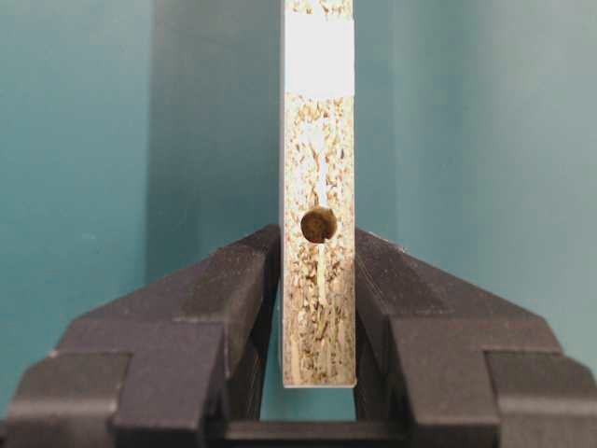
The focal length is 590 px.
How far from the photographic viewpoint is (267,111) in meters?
0.173

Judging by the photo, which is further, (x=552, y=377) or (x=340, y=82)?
(x=340, y=82)

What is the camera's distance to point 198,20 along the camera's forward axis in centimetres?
17.5

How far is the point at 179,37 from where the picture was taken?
174 millimetres

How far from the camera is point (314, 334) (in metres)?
0.138

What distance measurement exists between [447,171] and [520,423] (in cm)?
11.4

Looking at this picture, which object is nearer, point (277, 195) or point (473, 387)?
point (473, 387)

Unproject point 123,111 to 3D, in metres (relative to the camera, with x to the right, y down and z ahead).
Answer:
(-0.047, -0.031, 0.171)

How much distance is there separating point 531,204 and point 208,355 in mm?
128

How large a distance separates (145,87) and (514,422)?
13.7cm

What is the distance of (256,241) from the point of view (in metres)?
0.138

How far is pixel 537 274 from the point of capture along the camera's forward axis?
0.175m

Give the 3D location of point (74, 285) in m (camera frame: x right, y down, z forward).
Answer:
(-0.061, 0.018, 0.168)

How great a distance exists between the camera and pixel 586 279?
0.574 ft

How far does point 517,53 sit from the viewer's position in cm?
18.0

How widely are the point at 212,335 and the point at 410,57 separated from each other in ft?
0.406

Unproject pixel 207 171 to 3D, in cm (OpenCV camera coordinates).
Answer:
(-2.3, -1.4, 17.0)

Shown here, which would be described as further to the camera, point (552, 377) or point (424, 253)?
point (424, 253)

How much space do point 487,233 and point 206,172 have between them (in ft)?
0.276

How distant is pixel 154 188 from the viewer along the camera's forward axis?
0.170 meters
